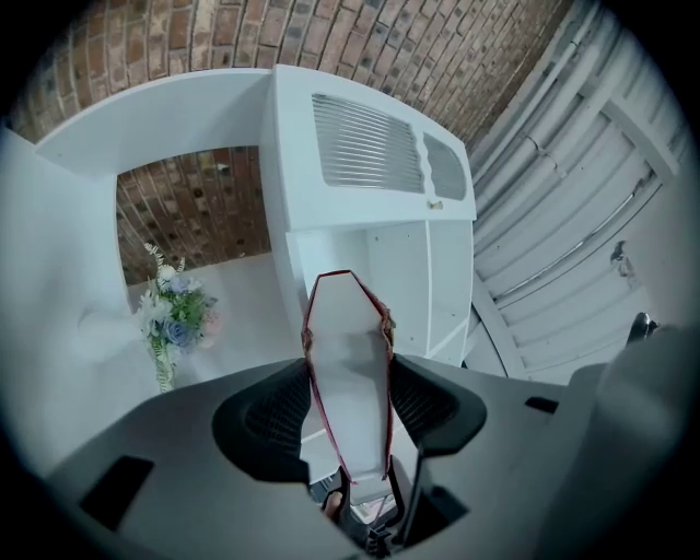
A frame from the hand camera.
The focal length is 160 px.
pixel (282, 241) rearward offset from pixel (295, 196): 5 cm
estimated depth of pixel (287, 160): 19 cm
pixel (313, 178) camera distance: 21 cm
